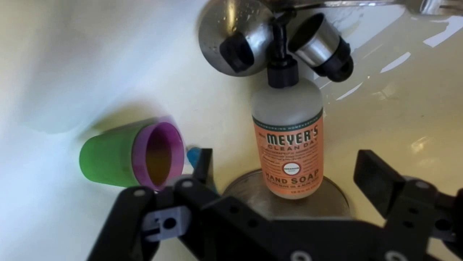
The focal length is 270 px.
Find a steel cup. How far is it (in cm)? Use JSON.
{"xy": [315, 43], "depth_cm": 20.2}
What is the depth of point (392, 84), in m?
0.258
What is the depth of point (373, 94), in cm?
26.6
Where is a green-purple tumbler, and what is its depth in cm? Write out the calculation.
Location: (112, 159)
Endpoints: (81, 170), (184, 146)
Apparent size = sqrt((184 - 81)^2 + (170 - 146)^2) = 106 px
Real size: about 11.9 cm
Distance = focal length * real size / apparent size = 270 * 11.9 / 106 = 30.3 cm
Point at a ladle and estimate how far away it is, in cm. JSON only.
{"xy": [215, 30], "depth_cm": 21.6}
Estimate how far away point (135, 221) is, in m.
0.092
